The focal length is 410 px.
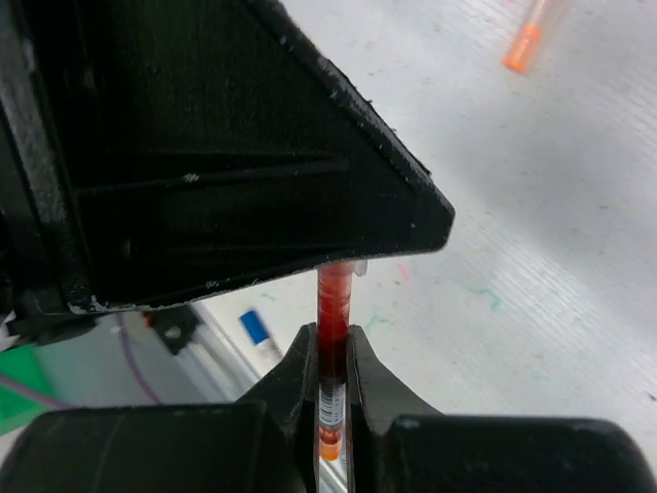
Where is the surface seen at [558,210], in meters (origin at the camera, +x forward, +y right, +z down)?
(0.224, 0.124, -0.024)

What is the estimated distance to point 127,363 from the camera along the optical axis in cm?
54.9

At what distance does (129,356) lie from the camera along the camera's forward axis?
536mm

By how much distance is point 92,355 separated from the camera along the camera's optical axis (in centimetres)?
60.3

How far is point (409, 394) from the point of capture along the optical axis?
0.275ft

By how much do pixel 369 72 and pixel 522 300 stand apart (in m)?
0.178

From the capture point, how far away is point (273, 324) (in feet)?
1.231

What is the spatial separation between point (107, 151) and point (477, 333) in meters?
0.250

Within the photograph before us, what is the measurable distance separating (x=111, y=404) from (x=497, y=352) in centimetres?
58.1

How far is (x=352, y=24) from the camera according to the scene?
0.886 feet

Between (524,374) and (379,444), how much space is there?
0.812 ft

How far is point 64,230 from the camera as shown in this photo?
0.062 meters

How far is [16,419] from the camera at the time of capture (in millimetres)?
694

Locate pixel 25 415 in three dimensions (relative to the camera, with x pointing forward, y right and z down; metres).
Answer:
(0.704, -0.550, 0.286)

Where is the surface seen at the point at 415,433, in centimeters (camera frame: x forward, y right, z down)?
(3.2, 0.6, 1.4)

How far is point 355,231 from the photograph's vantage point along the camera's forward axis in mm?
91

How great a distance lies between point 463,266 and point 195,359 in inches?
12.99

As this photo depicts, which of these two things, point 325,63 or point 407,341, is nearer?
point 325,63

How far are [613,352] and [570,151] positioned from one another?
11.5 centimetres

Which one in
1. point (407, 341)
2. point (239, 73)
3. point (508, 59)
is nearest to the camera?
point (239, 73)

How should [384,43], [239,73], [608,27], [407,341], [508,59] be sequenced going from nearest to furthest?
[239,73]
[608,27]
[508,59]
[384,43]
[407,341]

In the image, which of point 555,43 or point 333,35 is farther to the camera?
point 333,35

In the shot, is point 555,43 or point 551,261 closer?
point 555,43
